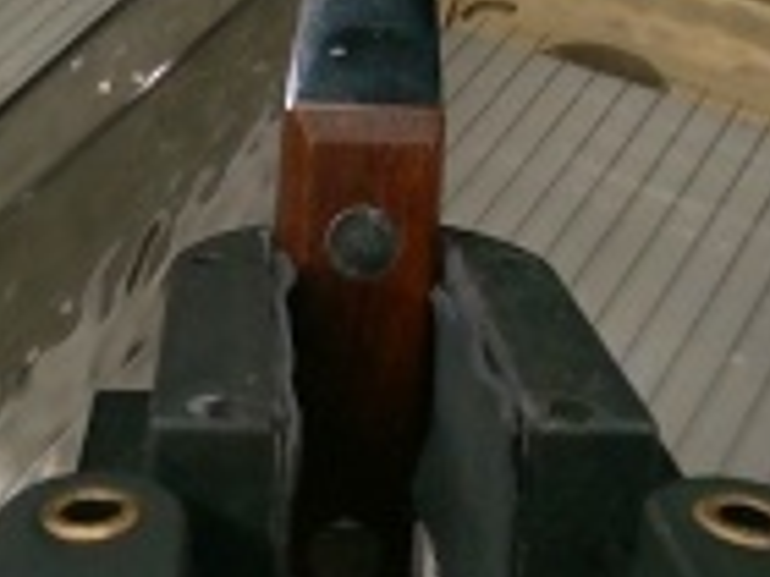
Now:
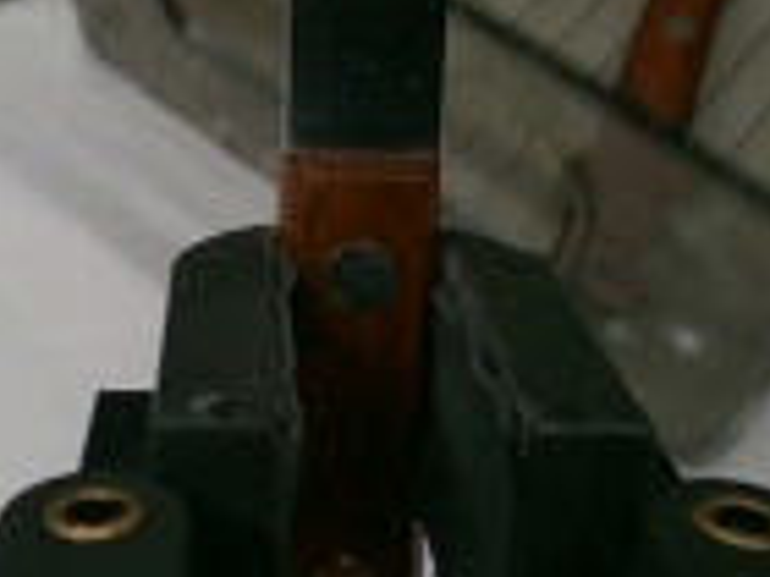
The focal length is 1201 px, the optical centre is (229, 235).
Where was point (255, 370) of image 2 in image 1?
on the gripper
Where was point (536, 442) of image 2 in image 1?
on the gripper
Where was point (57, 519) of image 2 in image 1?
on the gripper
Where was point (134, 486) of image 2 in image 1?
on the gripper
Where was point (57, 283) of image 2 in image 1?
out of view
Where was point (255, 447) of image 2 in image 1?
on the gripper
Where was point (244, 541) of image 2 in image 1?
on the gripper
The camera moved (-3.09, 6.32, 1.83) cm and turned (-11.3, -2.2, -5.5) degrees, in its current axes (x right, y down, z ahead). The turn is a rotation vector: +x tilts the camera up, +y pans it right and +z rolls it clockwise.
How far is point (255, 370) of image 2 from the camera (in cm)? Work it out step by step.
Match in image 1: it moves with the camera, so can't triangulate
Depth by eye ≈ 7.6 cm
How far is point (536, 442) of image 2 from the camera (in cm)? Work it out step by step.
Match in image 1: it moves with the camera, so can't triangulate
Depth by eye ≈ 7.0 cm
